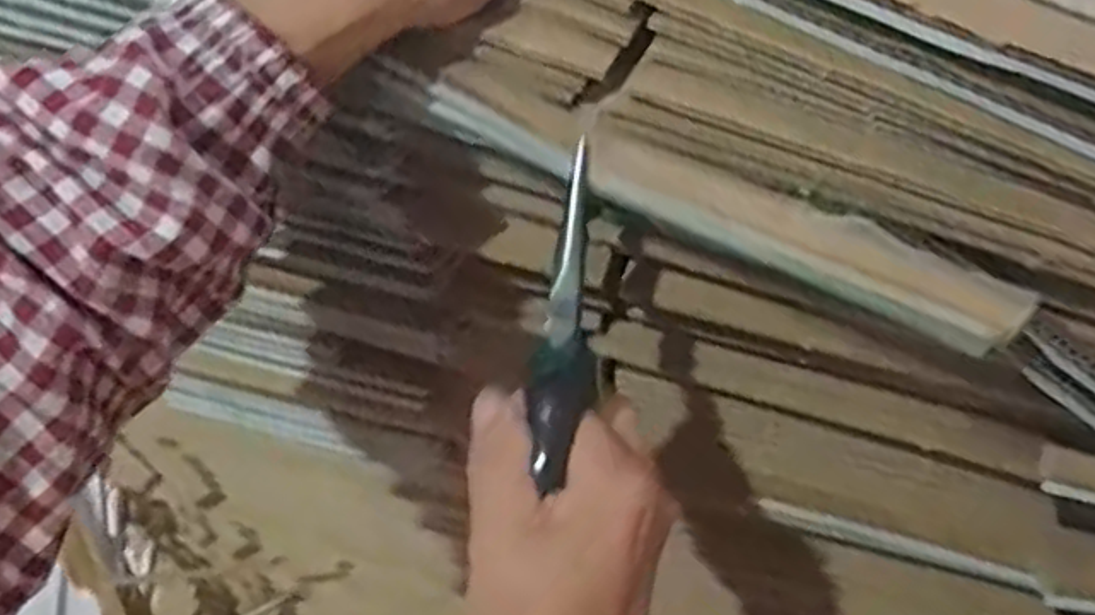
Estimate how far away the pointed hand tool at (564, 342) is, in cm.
33.2
